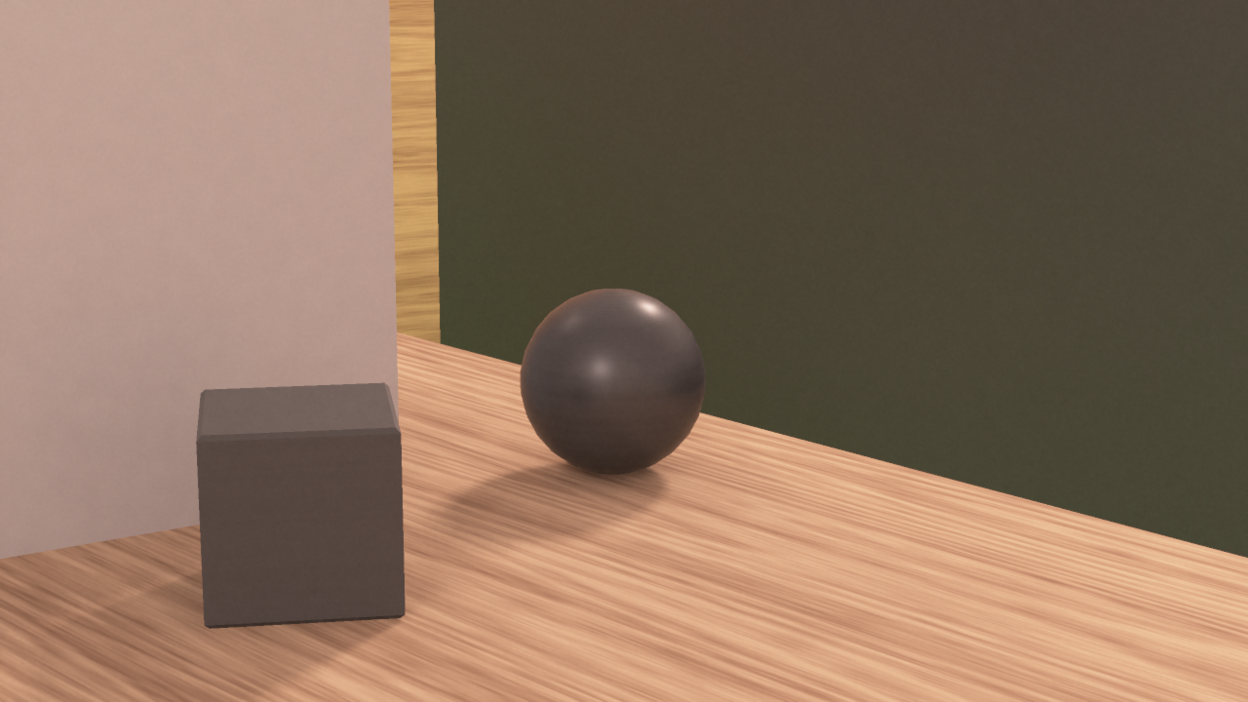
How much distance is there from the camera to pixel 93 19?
0.511m

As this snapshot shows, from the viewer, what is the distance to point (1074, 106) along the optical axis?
0.974 metres

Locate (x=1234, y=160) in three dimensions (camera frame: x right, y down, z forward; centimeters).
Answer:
(25.4, -7.9, 91.9)

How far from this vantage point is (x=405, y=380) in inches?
27.44

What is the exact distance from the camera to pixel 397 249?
3.247m

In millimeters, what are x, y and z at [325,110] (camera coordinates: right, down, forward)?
(-74, -59, 547)

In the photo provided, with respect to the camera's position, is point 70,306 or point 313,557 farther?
point 70,306

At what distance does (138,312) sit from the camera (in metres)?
0.530

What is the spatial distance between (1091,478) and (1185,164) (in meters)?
0.152

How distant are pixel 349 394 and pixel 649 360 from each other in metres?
0.097

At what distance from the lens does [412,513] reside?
0.559m

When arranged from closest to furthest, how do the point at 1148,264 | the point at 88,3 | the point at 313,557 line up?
the point at 313,557 → the point at 88,3 → the point at 1148,264

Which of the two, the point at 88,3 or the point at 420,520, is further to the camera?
the point at 420,520

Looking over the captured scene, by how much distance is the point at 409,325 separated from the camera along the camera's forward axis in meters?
3.281

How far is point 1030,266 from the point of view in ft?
3.300

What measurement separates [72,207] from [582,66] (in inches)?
28.12

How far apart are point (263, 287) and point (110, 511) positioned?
66 millimetres
